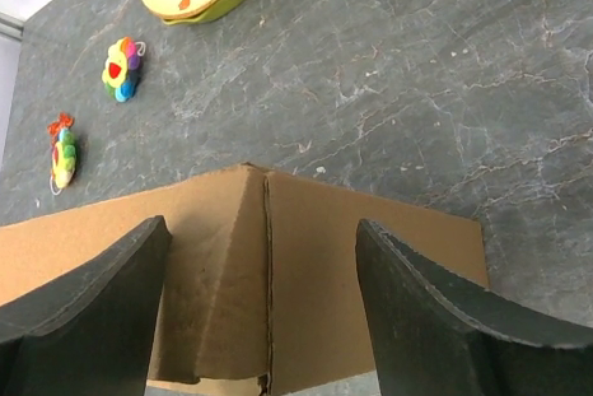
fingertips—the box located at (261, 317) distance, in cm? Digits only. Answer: 2.8
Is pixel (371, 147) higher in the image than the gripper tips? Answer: yes
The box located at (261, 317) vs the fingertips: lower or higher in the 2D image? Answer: lower
